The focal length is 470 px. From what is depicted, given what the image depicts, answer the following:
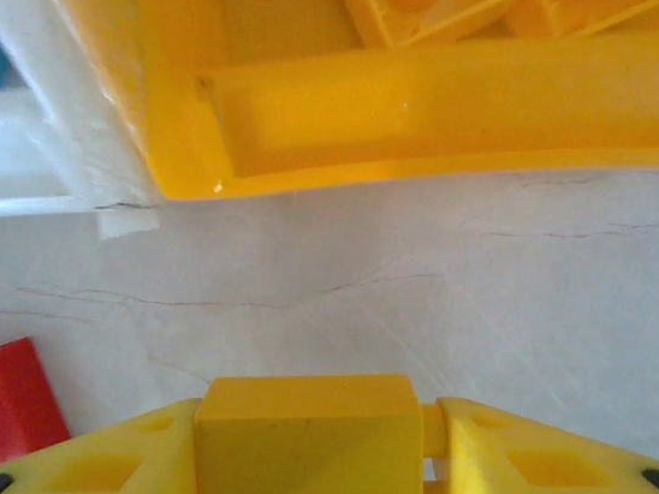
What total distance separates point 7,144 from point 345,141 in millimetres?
58

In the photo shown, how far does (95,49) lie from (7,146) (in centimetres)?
3.0

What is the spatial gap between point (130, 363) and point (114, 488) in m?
0.060

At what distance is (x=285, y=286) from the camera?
12.5cm

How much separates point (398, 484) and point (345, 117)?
6.2 centimetres

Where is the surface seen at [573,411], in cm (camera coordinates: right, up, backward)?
(6.6, -4.5, -12.9)

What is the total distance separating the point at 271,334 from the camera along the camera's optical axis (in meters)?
0.126

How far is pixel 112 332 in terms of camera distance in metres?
0.125

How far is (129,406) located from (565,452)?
4.24 inches

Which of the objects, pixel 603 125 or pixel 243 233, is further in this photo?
pixel 243 233

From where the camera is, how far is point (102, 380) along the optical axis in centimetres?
12.7

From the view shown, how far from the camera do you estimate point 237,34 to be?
0.370ft

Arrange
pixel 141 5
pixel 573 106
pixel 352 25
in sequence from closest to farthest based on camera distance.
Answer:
pixel 141 5 < pixel 573 106 < pixel 352 25

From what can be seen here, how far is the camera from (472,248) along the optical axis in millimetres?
124

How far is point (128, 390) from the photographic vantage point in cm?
12.7

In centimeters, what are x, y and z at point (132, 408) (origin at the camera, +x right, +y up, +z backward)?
(-5.4, -4.4, -12.8)

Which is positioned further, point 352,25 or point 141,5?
point 352,25

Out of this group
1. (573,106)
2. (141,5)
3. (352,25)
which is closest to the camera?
(141,5)

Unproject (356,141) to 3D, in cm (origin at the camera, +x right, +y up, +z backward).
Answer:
(0.5, 1.9, -8.3)

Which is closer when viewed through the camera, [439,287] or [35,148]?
[35,148]

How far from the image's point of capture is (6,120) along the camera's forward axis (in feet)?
0.245

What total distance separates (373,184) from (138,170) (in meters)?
0.060

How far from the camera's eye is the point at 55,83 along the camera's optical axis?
0.066 m
